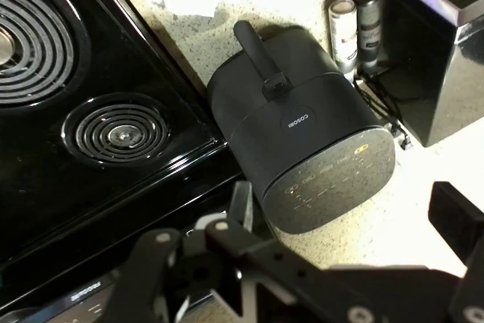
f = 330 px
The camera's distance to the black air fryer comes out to 47.1 centimetres.
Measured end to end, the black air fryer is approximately 39.2 centimetres.
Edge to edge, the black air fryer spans 23.0 centimetres.
